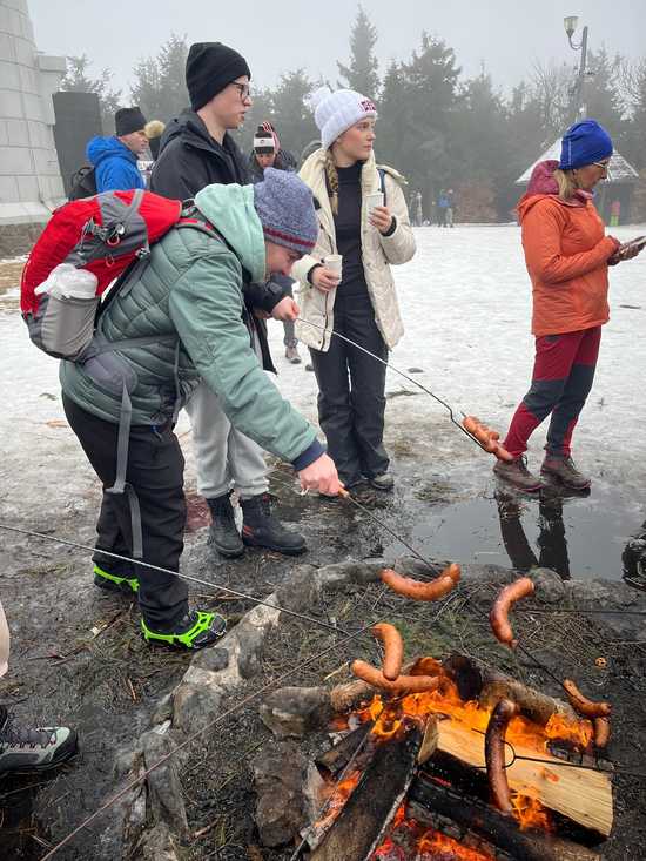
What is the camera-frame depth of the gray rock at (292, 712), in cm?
235.0
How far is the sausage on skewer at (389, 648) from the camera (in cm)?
202.1
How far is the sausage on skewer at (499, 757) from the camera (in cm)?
186.8
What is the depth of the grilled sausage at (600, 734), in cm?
220.3
